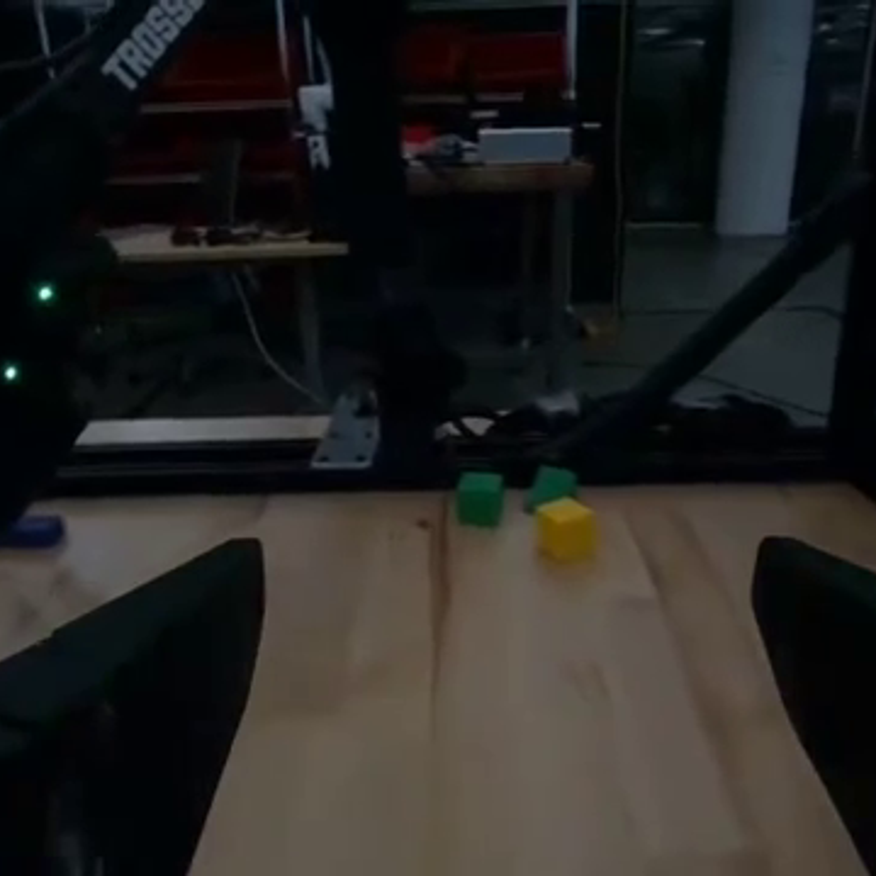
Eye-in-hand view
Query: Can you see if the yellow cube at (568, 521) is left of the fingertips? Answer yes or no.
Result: no
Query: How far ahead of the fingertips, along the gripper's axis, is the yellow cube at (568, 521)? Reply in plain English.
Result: Along the tool axis, the yellow cube at (568, 521) sits beyond the tool tip by 39.1 cm.
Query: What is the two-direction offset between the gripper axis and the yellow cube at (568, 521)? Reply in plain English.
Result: To line the gripper up with the yellow cube at (568, 521) in its own frame, it should move 6.8 cm right and 17.7 cm down.
